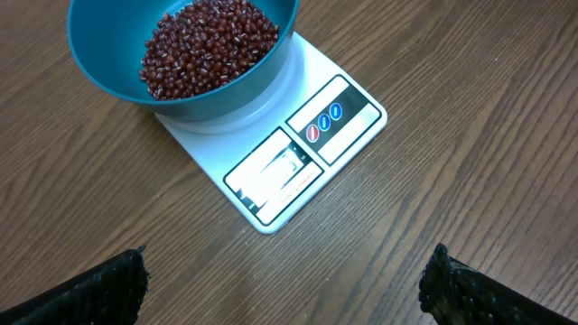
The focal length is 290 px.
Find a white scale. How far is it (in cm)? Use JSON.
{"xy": [272, 150], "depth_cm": 25.2}
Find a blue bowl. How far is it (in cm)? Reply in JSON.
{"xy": [111, 23], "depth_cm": 23.6}
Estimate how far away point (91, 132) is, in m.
0.297
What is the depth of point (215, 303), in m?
0.238
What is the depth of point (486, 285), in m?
0.071
